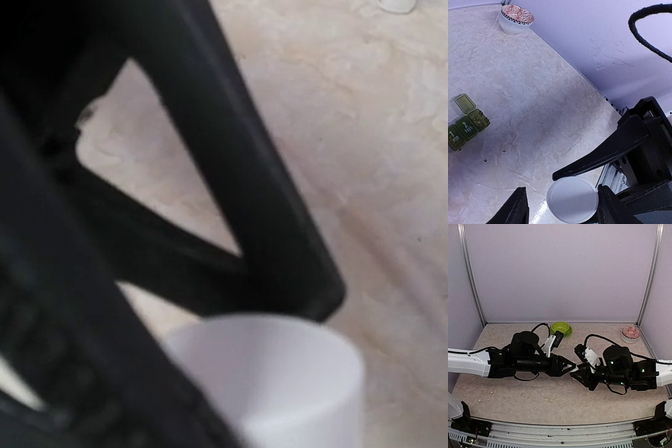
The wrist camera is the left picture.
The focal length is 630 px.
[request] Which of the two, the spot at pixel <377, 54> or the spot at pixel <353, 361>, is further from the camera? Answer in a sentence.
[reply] Of the two, the spot at pixel <377, 54> and the spot at pixel <353, 361>, the farther is the spot at pixel <377, 54>.
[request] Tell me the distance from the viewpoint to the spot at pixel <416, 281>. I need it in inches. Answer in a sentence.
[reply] Judging by eye, the spot at pixel <416, 281> is 12.6 in from the camera.
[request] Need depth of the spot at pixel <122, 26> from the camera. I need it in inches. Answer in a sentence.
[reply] The distance between the lens and the spot at pixel <122, 26> is 4.0 in.
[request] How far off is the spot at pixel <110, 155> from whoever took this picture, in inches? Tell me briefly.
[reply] The spot at pixel <110, 155> sits 15.3 in from the camera.
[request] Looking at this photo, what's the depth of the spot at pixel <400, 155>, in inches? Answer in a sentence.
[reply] In camera coordinates, the spot at pixel <400, 155> has a depth of 14.6 in.
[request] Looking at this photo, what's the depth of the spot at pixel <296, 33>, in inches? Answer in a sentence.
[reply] The spot at pixel <296, 33> is at a depth of 17.5 in.
